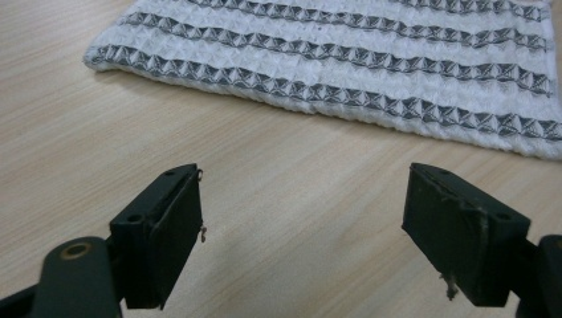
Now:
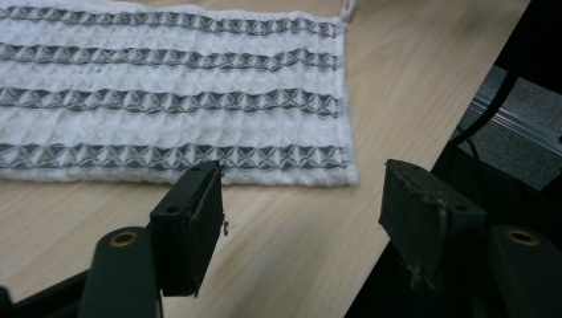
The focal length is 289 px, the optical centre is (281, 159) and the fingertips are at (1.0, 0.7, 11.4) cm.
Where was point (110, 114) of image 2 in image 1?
[337, 64]
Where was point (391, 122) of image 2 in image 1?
out of view
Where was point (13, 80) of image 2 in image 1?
[257, 28]
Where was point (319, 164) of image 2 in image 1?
[541, 135]
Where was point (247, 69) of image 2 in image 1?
[452, 43]
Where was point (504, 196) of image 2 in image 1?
out of view
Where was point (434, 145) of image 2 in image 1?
out of view
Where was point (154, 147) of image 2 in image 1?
[384, 96]
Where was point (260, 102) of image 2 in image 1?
[471, 73]
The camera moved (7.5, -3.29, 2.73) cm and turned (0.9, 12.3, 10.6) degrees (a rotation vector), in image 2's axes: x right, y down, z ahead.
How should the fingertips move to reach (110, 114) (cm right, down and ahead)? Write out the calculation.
Match in image 1: (337, 64)
Lens distortion: small
Without the rotation = (337, 64) rotated by (-0.9, -12.3, -10.6) degrees = (257, 67)
Disparity in x = 257 − 110 = 147 px
Pixels from centre = 257 − 281 = -24 px
Depth = (focal length × move right − pixels from centre × move ahead) ÷ disparity = (289 × 7.5 − (-24) × 2.73) ÷ 147 = (2167.5 − (-65.52)) ÷ 147 = 2233.02 ÷ 147 = 15.2 cm
Right of the camera = (x − centre x) × depth ÷ focal length = (110 − 281) × 15.2 ÷ 289 = -9.0 cm
Down from the camera = (y − centre y) × depth ÷ focal length = (114 − 159) × 15.2 ÷ 289 = -2.4 cm
From the fingertips = (right, down, depth) − fingertips = (-9.0, -2.4, 15.2) − (1.0, 0.7, 11.4) = (-10.0, -3.1, 3.8) cm
Would closing now pinch that exact spot? no
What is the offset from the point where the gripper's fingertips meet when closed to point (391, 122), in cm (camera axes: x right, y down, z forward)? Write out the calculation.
Match in image 1: out of view, so can't triangulate
Depth ≈ 16.9 cm
Right of the camera = (x − centre x) × depth ÷ focal length = (391 − 281) × 16.9 ÷ 289 = 6.4 cm
Down from the camera = (y − centre y) × depth ÷ focal length = (122 − 159) × 16.9 ÷ 289 = -2.2 cm
From the fingertips = (right, down, depth) − fingertips = (6.4, -2.2, 16.9) − (1.0, 0.7, 11.4) = (5.4, -2.9, 5.5) cm
Would closing now pinch that exact spot? no
